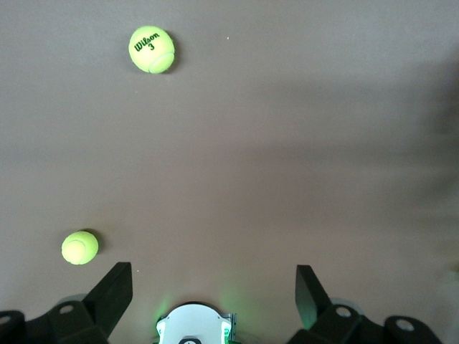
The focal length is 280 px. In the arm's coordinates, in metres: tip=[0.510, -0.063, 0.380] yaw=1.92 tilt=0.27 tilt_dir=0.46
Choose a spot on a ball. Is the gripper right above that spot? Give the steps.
Ball: at (152, 50)
Spot straight below the gripper: (218, 136)
Gap right in the image ≈ -0.092 m
Gap up in the image ≈ 0.146 m
Image right, in the arm's axes = (cos(yaw), sin(yaw)) = (cos(1.92), sin(1.92)) = (-0.342, 0.940)
Image up, in the arm's axes = (-sin(yaw), cos(yaw)) = (-0.940, -0.342)
Move = gap right * image right + gap up * image up = -0.092 * (-0.342, 0.940) + 0.146 * (-0.940, -0.342) = (-0.106, -0.136) m
New position = tip + move = (0.510, -0.063) + (-0.106, -0.136) = (0.404, -0.199) m
Distance to move = sqrt((-0.106)^2 + (-0.136)^2) = 0.172 m
Lined up (within 0.02 m)? 0.172 >= 0.02, so no
